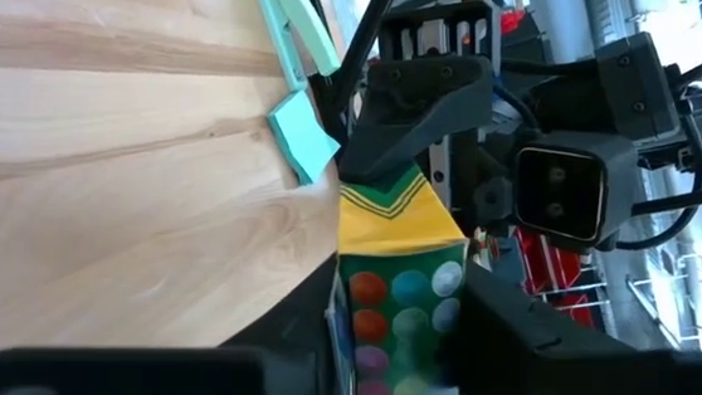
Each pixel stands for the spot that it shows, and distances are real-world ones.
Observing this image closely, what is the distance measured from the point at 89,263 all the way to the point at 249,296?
0.117 meters

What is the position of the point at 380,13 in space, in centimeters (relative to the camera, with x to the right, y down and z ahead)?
(3.2, -19.8, 43.8)

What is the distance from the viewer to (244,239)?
0.297 metres

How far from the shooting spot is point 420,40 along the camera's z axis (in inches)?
7.79

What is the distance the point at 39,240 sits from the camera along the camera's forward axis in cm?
17.0

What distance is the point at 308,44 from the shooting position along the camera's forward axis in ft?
1.339

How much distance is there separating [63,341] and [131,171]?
90 millimetres

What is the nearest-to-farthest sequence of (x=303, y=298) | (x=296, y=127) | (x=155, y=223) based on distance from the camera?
(x=303, y=298) < (x=155, y=223) < (x=296, y=127)

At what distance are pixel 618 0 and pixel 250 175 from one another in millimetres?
4362

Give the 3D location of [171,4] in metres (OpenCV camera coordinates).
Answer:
(-0.125, -0.135, 0.284)

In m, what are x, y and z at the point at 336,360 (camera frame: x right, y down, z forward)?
(-0.003, 0.029, 0.072)

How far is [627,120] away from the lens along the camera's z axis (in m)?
0.227

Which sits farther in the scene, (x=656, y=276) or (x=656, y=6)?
(x=656, y=276)

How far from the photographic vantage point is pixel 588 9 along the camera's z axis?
3607mm

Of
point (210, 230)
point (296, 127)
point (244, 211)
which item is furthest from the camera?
point (296, 127)

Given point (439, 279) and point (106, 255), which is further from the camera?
point (106, 255)

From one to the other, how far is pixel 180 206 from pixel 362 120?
137 mm

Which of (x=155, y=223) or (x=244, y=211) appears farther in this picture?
(x=244, y=211)

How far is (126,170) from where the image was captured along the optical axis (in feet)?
0.714

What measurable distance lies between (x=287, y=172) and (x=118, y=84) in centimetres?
17.2

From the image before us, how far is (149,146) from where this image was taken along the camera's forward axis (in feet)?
0.774

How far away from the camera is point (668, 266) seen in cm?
364.5

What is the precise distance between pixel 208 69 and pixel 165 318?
18.2 cm
